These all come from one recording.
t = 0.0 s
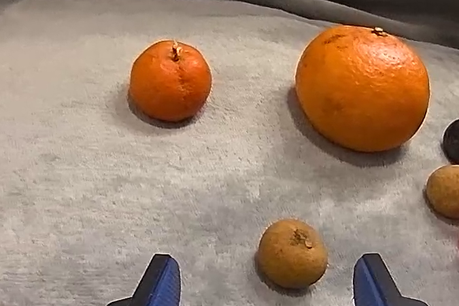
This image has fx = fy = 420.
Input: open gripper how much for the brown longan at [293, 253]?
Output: Approximately 2.7 cm
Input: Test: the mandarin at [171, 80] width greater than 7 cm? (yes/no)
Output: No
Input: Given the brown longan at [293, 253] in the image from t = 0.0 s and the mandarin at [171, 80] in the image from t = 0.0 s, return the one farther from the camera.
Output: The mandarin
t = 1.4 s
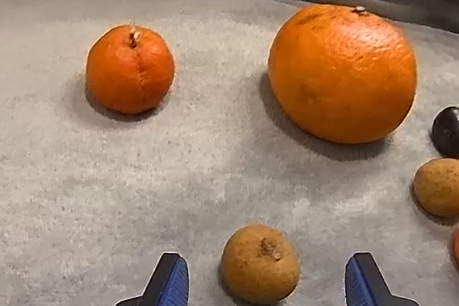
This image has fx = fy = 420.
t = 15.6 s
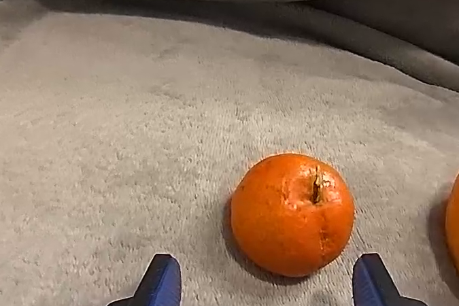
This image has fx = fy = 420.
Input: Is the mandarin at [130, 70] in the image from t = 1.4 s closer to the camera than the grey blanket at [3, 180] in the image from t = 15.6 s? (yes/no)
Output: No
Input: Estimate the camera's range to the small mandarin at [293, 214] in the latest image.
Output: Approximately 12.5 cm
